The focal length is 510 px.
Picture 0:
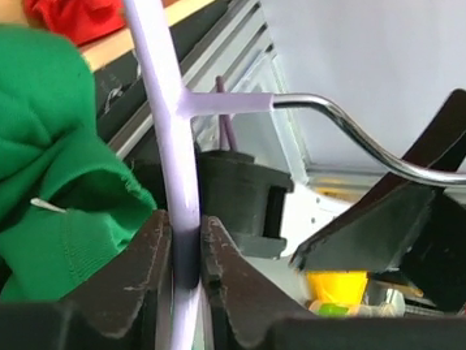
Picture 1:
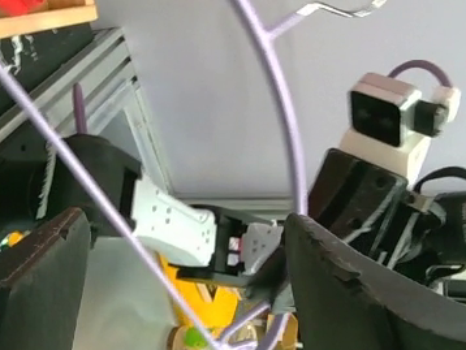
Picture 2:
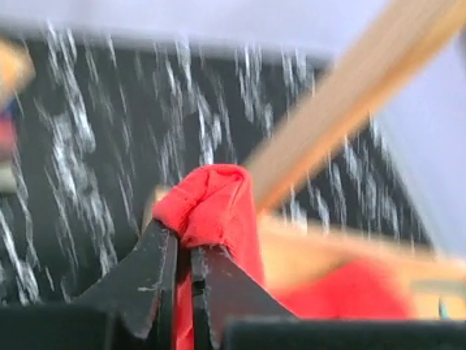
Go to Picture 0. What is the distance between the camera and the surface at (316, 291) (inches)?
32.1
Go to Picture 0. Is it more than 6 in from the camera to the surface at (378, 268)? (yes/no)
Yes.
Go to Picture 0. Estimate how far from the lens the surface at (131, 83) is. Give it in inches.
18.1
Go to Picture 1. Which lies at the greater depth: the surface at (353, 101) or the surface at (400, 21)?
surface at (400, 21)
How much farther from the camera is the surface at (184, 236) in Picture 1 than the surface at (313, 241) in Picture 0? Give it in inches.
9.8
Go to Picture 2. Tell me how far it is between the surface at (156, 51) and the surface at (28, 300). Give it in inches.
18.7
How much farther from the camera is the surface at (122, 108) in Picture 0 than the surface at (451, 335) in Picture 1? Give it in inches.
15.3
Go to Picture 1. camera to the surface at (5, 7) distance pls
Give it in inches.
14.7
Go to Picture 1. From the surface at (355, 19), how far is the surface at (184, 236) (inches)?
13.1
